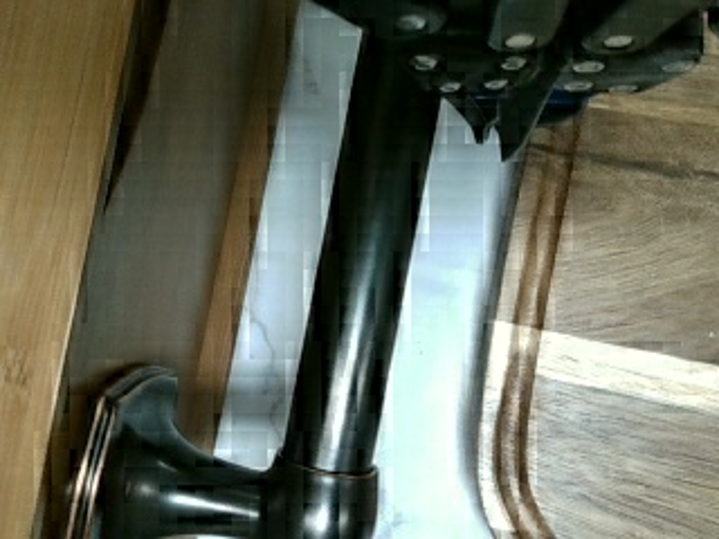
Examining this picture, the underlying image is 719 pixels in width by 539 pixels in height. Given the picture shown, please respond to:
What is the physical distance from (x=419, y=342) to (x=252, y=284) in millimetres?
59

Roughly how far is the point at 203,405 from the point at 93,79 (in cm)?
13.6

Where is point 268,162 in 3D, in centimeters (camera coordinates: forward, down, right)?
(23.3, -3.6, -3.1)

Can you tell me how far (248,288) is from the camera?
0.767 feet

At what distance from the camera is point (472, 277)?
0.749 ft

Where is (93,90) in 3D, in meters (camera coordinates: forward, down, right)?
(0.117, -0.030, -0.045)

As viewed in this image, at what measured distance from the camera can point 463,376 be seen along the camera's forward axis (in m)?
0.227

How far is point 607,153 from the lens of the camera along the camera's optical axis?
22.3 cm

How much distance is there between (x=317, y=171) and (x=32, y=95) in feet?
0.402

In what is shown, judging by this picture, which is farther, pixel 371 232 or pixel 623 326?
pixel 623 326

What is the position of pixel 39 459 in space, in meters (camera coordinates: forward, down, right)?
(0.117, 0.032, -0.054)

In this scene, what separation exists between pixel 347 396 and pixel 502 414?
104 millimetres

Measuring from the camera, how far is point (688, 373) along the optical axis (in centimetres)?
21.9

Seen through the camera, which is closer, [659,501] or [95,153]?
[95,153]

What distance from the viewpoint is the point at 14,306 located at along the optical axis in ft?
0.387

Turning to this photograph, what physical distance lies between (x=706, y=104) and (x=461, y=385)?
0.391 ft

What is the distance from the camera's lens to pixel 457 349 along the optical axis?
0.228m

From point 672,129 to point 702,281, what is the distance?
1.95 inches

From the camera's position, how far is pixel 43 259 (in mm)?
118

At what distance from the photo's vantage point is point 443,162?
229mm

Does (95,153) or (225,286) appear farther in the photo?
(225,286)
